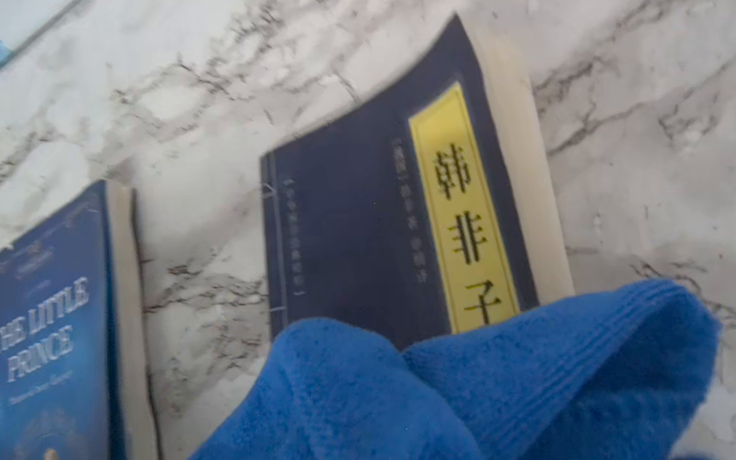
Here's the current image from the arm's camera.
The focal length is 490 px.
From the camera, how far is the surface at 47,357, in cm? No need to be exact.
Around 29 cm.

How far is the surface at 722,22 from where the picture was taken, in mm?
Around 152 mm.

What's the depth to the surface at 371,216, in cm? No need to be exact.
Around 19 cm.

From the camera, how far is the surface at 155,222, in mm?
Around 282 mm.

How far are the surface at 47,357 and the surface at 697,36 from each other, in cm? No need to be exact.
Around 34 cm.

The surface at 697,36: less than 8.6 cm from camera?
No.

